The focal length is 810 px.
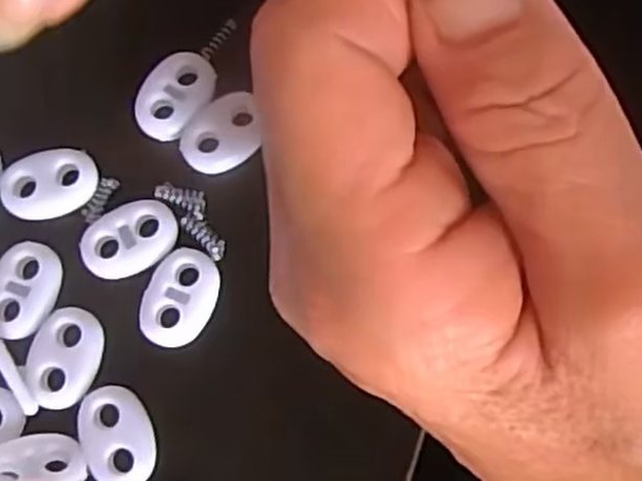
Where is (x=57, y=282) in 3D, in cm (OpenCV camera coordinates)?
(-6.1, 1.0, 18.5)

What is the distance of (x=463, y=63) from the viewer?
0.391ft

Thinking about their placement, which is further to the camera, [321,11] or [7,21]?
[7,21]

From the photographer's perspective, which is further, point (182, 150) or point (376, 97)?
point (182, 150)

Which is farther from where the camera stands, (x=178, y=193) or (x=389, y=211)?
(x=178, y=193)

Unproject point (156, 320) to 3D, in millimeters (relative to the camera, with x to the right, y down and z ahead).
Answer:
(-37, 18, 183)

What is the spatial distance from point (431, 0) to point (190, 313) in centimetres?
9.2

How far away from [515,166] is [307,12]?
3.7 centimetres

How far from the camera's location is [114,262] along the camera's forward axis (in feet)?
0.61

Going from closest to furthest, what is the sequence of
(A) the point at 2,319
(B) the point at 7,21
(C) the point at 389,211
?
(C) the point at 389,211 < (B) the point at 7,21 < (A) the point at 2,319

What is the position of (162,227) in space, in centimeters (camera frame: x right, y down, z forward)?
(-3.7, -0.3, 18.8)

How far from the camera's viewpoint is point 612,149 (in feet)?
0.37

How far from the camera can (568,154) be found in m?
0.11

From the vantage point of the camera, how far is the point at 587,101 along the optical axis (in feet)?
0.37

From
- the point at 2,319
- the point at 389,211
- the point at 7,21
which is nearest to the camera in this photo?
the point at 389,211

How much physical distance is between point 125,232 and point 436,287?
95 millimetres

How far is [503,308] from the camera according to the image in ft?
0.39

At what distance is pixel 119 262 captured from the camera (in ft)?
0.61

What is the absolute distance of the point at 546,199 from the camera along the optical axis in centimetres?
11.3

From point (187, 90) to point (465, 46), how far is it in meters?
0.09

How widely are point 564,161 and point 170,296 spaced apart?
0.330 feet

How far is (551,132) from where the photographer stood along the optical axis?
11.2 cm

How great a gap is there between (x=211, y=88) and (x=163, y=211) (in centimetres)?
3.2
